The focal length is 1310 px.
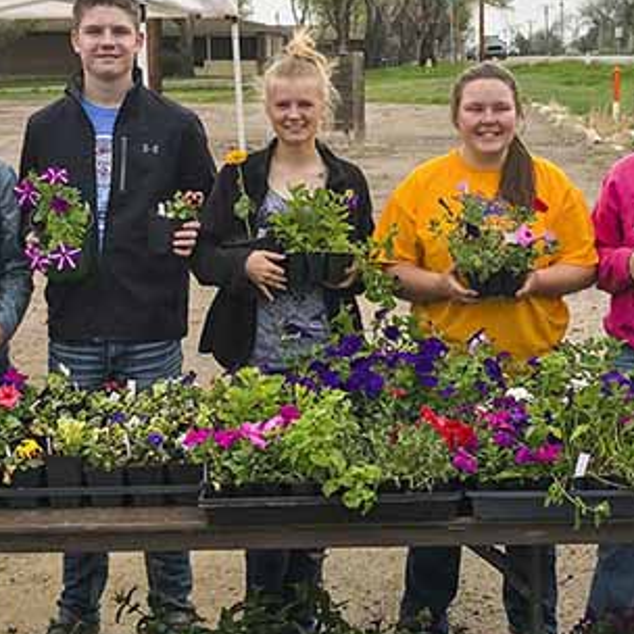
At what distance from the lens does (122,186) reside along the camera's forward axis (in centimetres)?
379

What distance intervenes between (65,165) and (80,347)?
0.54 m

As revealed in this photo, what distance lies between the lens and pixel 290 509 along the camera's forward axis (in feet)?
9.55

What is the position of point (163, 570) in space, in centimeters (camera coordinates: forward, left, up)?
(400, 46, -77)

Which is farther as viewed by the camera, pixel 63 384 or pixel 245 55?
pixel 245 55

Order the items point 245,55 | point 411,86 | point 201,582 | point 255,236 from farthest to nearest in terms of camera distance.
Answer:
point 245,55
point 411,86
point 201,582
point 255,236

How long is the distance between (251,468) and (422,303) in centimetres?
91

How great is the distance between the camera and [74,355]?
390cm

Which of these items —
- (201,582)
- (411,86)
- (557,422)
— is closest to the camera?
(557,422)

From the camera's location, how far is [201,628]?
11.8 feet

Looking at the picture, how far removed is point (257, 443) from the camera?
2937mm

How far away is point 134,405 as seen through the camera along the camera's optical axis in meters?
3.35

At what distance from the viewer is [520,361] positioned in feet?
12.1

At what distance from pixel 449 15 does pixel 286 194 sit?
205 ft

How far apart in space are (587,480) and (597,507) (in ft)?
0.28

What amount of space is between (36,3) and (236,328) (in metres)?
3.98

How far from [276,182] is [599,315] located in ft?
18.0

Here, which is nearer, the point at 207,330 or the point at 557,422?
the point at 557,422

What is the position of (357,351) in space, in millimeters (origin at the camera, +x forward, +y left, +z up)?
(3402, -107, -89)

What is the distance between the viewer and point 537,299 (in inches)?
144

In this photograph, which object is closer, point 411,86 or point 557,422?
point 557,422

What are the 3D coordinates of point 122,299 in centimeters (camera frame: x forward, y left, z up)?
(383, 57, 5)

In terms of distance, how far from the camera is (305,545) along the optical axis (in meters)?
2.93
